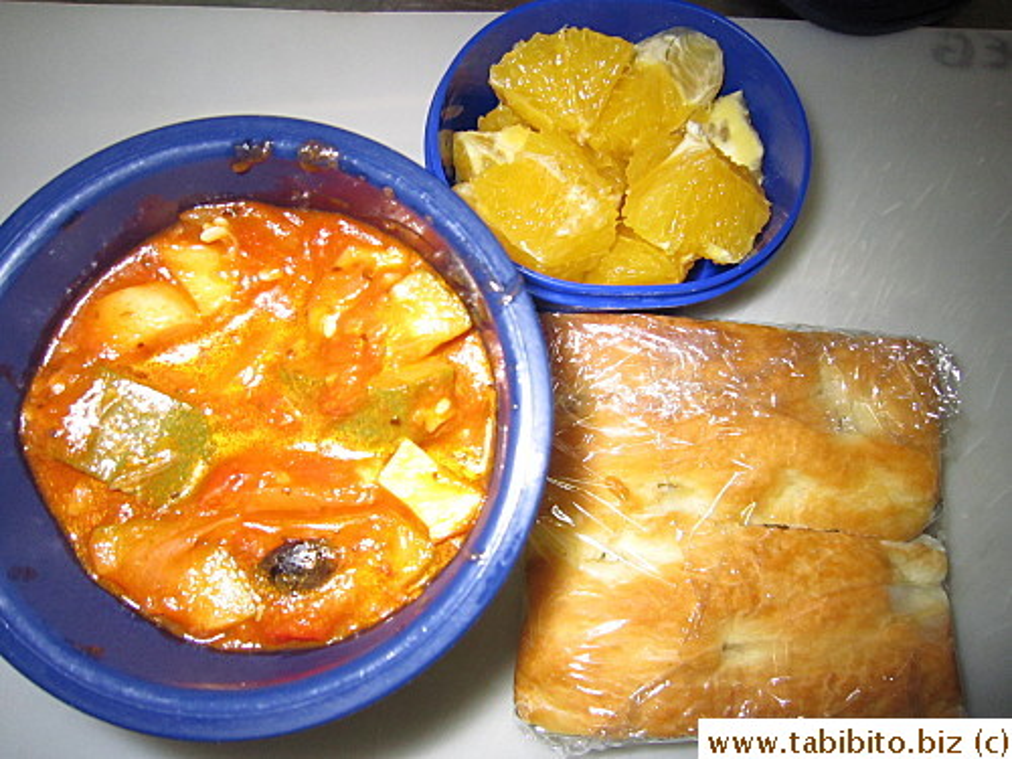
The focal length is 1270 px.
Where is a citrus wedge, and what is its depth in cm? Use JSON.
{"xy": [695, 201], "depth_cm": 36.6}
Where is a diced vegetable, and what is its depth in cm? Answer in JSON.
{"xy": [136, 440], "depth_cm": 29.5}
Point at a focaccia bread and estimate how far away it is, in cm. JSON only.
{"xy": [737, 529], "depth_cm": 35.2}
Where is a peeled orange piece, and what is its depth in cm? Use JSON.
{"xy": [543, 199], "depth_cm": 36.0}
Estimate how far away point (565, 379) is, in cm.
35.8
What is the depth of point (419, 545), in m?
0.298
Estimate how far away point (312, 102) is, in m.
0.432
